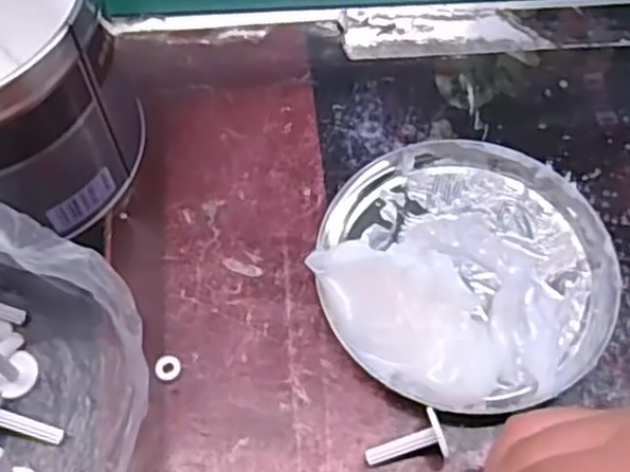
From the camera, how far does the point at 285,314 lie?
31.8 cm

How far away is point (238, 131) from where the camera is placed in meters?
0.365

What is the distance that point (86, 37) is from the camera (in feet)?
0.904

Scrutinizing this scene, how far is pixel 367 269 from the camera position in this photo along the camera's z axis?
300 mm

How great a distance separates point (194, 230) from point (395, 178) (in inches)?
3.87

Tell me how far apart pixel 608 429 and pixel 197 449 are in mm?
156

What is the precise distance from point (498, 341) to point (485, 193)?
78 millimetres

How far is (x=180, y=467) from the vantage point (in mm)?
287

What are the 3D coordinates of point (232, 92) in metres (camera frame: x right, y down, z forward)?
(-0.042, -0.074, 0.377)

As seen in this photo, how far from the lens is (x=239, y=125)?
367 mm

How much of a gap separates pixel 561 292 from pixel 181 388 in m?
0.171

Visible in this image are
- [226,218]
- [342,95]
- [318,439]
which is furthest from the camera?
[342,95]

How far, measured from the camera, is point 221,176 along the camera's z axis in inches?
13.81

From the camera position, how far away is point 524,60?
1.271ft

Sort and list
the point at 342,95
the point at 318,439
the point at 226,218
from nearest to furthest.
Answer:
1. the point at 318,439
2. the point at 226,218
3. the point at 342,95

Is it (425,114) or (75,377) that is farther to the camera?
(425,114)

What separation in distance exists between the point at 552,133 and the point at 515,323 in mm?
110

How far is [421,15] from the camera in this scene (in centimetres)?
40.6

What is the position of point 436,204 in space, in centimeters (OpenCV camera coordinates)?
(5.7, -1.5, 34.5)

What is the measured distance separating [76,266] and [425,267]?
0.447ft

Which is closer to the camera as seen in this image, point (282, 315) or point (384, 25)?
point (282, 315)

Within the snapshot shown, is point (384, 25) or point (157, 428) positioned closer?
point (157, 428)

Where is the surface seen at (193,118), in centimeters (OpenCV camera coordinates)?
(-6.1, -5.9, 36.7)
